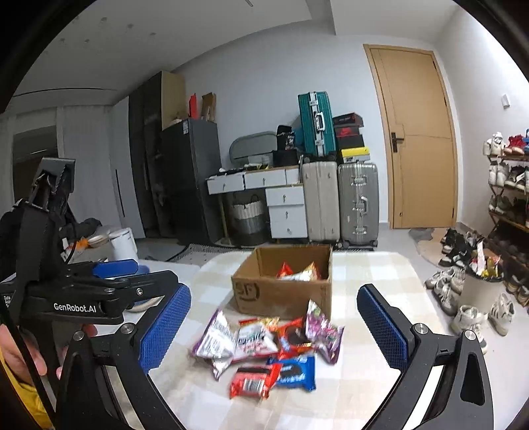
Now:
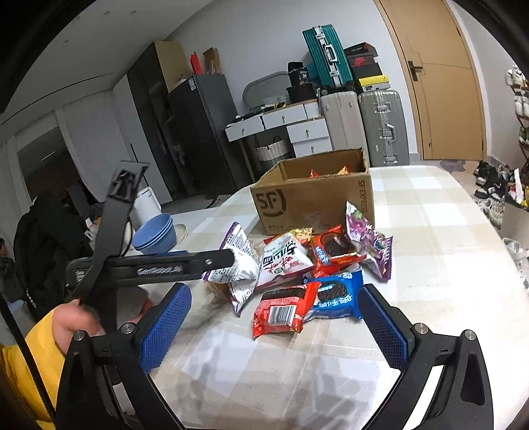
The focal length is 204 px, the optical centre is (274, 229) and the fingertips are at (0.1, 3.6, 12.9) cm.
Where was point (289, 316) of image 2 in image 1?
[259, 387]
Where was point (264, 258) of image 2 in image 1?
[239, 338]
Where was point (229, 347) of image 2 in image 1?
[210, 402]
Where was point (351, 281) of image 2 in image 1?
[305, 364]
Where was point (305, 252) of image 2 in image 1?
[272, 338]
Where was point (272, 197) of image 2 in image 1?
[248, 287]
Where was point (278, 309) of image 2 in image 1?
[251, 382]
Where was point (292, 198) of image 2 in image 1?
[265, 291]
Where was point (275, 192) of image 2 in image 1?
[252, 284]
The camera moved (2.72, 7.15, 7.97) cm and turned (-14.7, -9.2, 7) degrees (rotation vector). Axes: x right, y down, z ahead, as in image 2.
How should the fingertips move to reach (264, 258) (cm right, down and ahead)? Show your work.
In image 1: (239, 338)
Lens distortion: too large to triangulate
Depth ≈ 30.1 cm
Right of the camera = (x − centre x) × depth ÷ focal length = (264 − 274) × 30.1 ÷ 204 = -1.5 cm
Down from the camera = (y − centre y) × depth ÷ focal length = (258 − 229) × 30.1 ÷ 204 = 4.3 cm
From the fingertips = (right, down, depth) − fingertips = (-1.5, 4.3, 30.1) − (0.1, 3.6, 12.9) = (-1.6, 0.7, 17.2) cm
Would closing now pinch that exact spot? no
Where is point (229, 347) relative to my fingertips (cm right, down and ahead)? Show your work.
In image 1: (210, 402)
Lens distortion: too large to triangulate
Depth ≈ 22.4 cm
Right of the camera ≈ -5.7 cm
Down from the camera ≈ 15.1 cm
From the fingertips = (right, down, depth) − fingertips = (-5.7, 15.1, 22.4) − (0.1, 3.6, 12.9) = (-5.8, 11.5, 9.5) cm
Would closing now pinch that exact spot? no
